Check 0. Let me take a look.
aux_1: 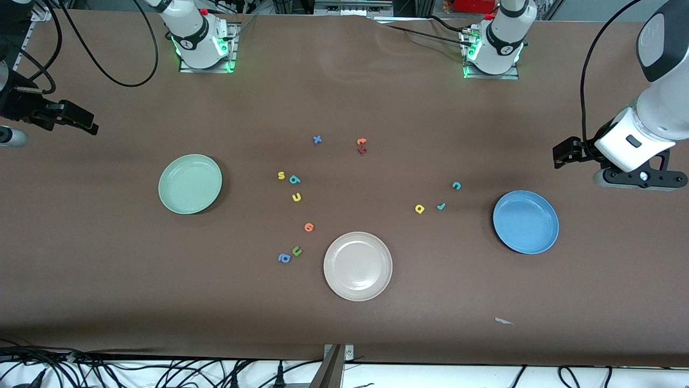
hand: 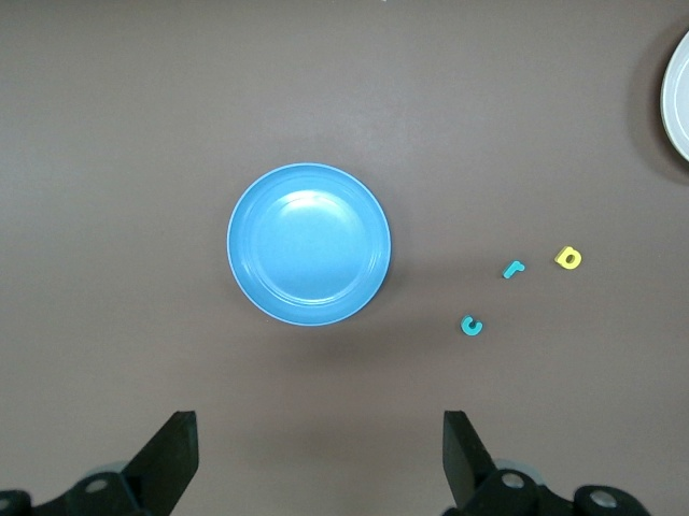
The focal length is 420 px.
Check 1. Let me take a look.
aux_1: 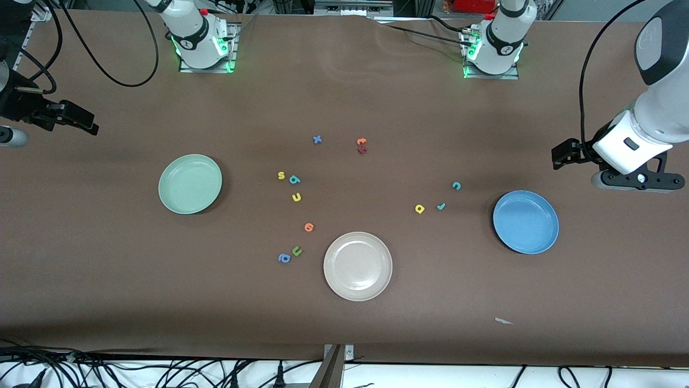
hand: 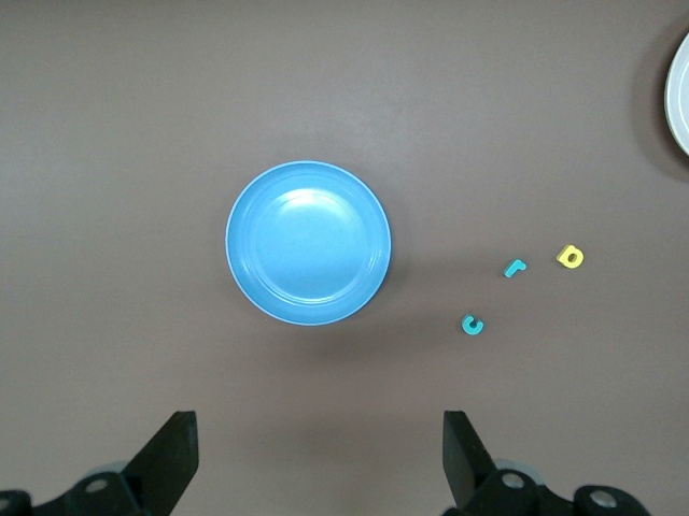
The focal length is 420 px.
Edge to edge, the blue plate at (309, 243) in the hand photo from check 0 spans 19.7 cm.
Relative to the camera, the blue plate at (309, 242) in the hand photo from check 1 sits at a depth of 51.2 cm.
